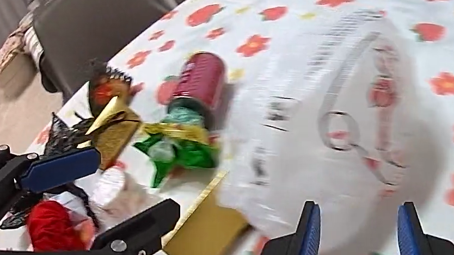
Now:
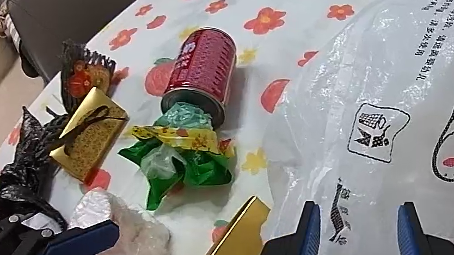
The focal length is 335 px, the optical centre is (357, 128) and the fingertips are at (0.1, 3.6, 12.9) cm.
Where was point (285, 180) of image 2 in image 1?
[236, 153]
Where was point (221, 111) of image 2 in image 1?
[211, 115]
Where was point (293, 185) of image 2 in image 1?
[239, 155]
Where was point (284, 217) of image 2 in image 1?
[233, 179]
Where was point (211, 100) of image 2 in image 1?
[204, 107]
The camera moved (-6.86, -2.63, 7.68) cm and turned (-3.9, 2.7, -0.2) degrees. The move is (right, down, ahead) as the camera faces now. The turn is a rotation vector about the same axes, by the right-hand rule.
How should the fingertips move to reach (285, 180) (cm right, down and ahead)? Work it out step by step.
Match in image 1: (236, 153)
Lens distortion: too large to triangulate
Depth by eye ≈ 17.2 cm
Right of the camera ≈ -3.8 cm
Down from the camera ≈ 2.8 cm
Offset = (right, down, depth) − fingertips = (-3.8, 2.8, 17.2) − (0.1, 3.6, 12.9) = (-3.9, -0.8, 4.3) cm
Is that point where the fingertips would close? no
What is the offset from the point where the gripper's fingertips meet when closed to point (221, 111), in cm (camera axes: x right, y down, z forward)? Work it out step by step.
Match in image 1: (211, 115)
Lens distortion: too large to triangulate
Depth by eye ≈ 28.1 cm
Right of the camera ≈ -12.1 cm
Down from the camera ≈ -1.5 cm
Offset = (right, down, depth) − fingertips = (-12.1, -1.5, 28.1) − (0.1, 3.6, 12.9) = (-12.2, -5.1, 15.2) cm
Is that point where the fingertips would close? no
